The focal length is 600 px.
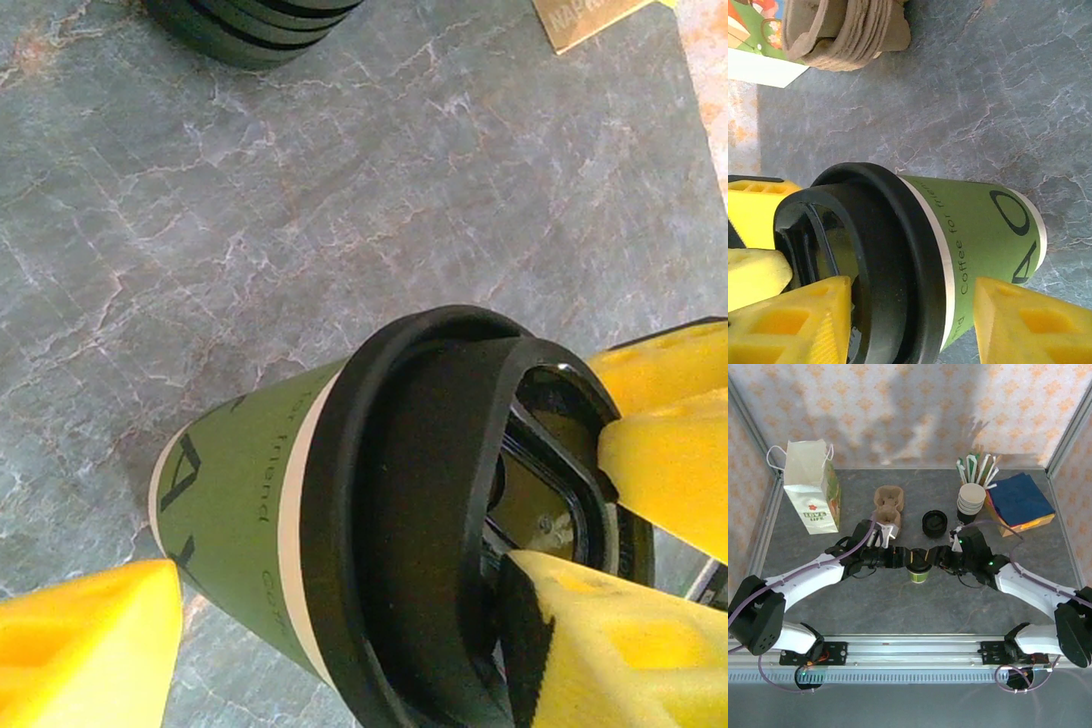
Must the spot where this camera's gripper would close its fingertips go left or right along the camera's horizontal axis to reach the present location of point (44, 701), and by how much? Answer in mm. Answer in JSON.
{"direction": "left", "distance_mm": 25}

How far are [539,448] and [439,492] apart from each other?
0.032 metres

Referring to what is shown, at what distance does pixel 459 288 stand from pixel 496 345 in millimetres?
193

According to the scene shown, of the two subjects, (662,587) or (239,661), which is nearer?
(239,661)

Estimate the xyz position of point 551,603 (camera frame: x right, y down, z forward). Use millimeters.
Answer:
(23, 29, 74)

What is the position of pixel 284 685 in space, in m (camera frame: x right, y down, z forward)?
(-0.028, 0.113, 0.207)

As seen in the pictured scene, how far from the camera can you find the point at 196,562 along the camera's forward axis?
14.7 cm

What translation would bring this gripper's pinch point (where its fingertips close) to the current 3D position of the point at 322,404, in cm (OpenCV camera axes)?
(-0.3, -2.7, 1.7)

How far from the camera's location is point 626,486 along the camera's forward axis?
12.2 cm

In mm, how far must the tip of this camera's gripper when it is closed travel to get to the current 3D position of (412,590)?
12

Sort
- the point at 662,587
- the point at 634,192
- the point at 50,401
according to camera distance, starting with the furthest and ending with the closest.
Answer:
the point at 634,192, the point at 662,587, the point at 50,401

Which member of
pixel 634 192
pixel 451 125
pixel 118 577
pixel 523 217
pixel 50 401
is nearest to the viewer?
pixel 118 577

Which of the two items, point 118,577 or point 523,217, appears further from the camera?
point 523,217

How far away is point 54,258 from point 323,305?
102mm

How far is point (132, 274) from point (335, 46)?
0.483ft

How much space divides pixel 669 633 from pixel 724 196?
65.0 centimetres

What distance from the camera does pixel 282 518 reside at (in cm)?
10.4

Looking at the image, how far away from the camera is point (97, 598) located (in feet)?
0.242

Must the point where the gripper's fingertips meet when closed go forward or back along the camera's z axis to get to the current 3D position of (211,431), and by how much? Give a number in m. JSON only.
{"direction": "forward", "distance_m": 0.061}

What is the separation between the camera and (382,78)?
0.280 meters

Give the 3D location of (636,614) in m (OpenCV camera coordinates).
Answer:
(0.032, 0.030, 0.072)

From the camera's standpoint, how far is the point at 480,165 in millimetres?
322

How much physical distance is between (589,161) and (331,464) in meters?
0.373

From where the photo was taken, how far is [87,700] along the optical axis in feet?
0.200

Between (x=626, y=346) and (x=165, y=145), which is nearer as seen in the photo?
(x=626, y=346)

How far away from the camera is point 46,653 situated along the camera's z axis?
2.71 inches

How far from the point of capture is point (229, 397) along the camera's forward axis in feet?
0.681
